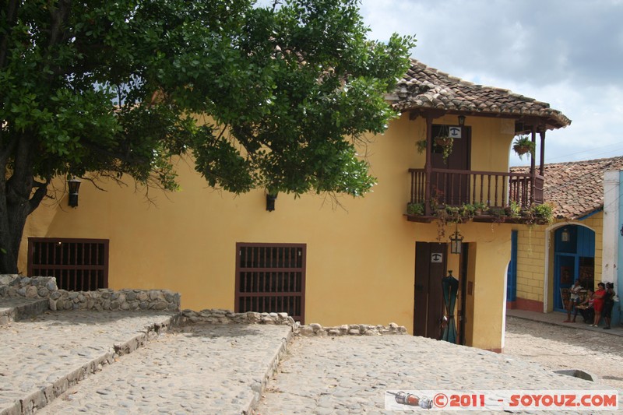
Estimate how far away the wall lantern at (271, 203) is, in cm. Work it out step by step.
Edge pixels: (271, 193), (271, 211)
True size ≈ 34.3 cm
Apparent size = 211 − 193 = 18 px
Focal length ≈ 620 px
Distance = focal length × true size / apparent size = 620 × 34.3 / 18 = 1181.4 cm
